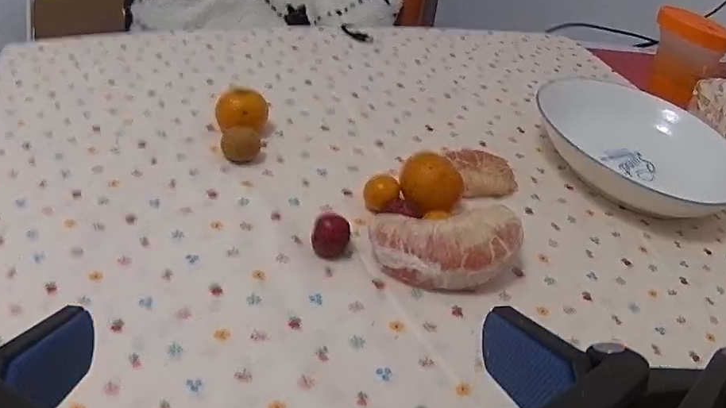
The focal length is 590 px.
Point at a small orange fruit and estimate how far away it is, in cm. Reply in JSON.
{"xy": [431, 180], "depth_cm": 34.1}
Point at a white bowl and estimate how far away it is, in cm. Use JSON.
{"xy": [643, 152], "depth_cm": 45.0}
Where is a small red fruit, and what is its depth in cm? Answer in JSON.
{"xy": [330, 237], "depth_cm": 31.3}
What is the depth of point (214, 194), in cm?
36.3
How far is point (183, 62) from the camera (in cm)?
53.1
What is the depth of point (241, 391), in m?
0.242
